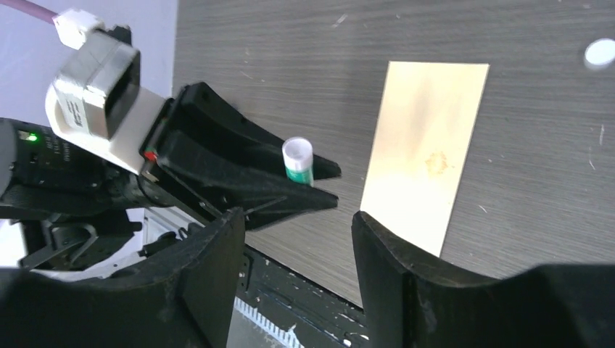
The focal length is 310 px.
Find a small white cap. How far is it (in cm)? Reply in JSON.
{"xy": [297, 151], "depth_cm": 20.3}
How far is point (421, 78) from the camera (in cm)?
35.6
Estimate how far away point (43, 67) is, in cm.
58.8
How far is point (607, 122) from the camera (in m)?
0.263
